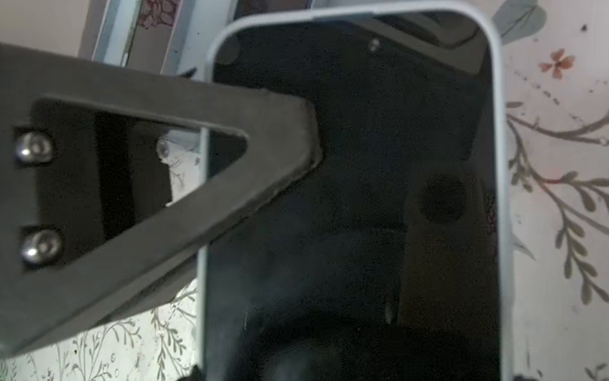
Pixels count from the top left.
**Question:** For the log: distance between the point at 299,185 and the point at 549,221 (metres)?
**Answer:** roughly 0.097 m

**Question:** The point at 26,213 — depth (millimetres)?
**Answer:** roughly 92 mm

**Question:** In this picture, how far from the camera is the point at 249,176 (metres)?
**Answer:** roughly 0.092 m

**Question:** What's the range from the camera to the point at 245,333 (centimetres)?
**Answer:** roughly 10.4 cm

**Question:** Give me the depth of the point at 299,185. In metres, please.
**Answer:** roughly 0.098 m

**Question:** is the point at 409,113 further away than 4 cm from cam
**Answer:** yes

